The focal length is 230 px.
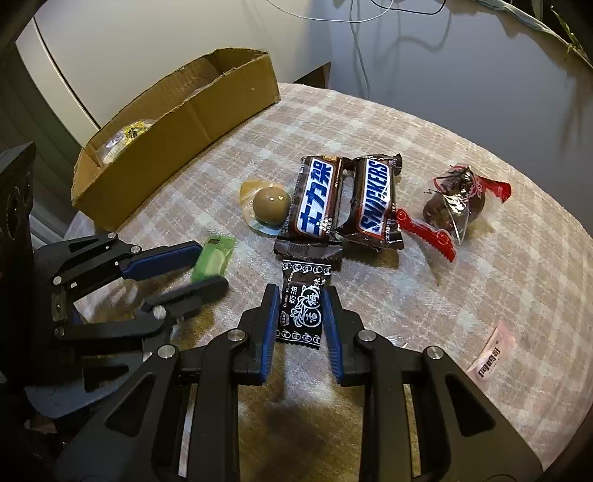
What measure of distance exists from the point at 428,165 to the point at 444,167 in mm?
15

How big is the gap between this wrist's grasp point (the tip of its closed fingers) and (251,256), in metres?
0.043

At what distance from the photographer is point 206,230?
16.4 centimetres

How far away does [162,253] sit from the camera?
0.129 metres

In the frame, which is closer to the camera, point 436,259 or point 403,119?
point 436,259

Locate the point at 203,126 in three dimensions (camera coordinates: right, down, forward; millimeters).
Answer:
(-93, -105, 193)

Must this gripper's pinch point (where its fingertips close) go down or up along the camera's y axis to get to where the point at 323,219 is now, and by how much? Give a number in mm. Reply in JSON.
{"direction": "up", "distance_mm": 45}

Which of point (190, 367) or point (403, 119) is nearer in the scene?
point (190, 367)

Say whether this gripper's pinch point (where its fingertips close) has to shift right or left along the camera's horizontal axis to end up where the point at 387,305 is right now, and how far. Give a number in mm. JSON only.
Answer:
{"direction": "right", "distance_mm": 50}

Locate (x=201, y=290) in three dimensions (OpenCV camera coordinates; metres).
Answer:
(-0.055, 0.032, 0.121)

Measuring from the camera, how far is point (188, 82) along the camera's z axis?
269 mm

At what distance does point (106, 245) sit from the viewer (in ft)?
0.377

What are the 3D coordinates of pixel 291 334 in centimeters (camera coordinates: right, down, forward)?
(-0.3, 5.5, 11.6)

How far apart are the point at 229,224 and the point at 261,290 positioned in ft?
0.187

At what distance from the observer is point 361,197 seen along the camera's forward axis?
0.131m

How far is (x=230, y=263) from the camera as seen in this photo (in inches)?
5.82

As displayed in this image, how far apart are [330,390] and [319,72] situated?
2.526 ft

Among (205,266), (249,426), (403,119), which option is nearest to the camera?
(249,426)

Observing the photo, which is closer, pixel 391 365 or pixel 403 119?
pixel 391 365

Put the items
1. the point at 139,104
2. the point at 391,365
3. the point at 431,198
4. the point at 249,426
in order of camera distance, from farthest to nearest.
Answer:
the point at 139,104 > the point at 431,198 > the point at 249,426 > the point at 391,365

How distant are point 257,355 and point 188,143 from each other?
0.664ft

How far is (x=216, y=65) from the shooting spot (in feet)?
0.900

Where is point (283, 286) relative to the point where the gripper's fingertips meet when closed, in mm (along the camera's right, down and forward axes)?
(-9, -7, -2)

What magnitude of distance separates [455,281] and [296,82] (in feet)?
2.279

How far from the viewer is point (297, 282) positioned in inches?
4.99

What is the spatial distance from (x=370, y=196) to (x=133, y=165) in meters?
0.200

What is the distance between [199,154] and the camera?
213 mm
